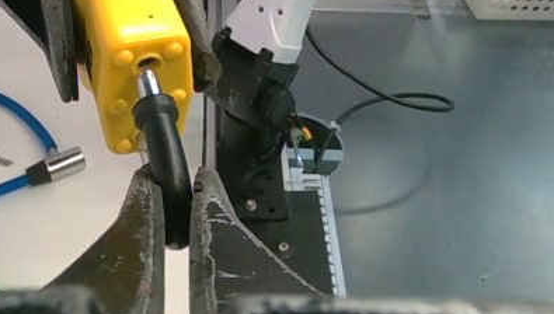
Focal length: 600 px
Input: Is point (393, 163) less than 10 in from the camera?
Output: No
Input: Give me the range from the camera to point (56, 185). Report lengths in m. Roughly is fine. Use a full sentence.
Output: Looking through the camera, point (56, 185) is about 0.61 m away.
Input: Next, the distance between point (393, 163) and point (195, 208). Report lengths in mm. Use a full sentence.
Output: distance from point (393, 163) to point (195, 208) is roughly 581 mm
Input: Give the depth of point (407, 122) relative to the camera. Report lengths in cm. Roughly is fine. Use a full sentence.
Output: Point (407, 122) sits 72 cm from the camera.
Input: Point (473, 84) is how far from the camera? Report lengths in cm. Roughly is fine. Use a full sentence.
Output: The camera sees point (473, 84) at a depth of 78 cm.
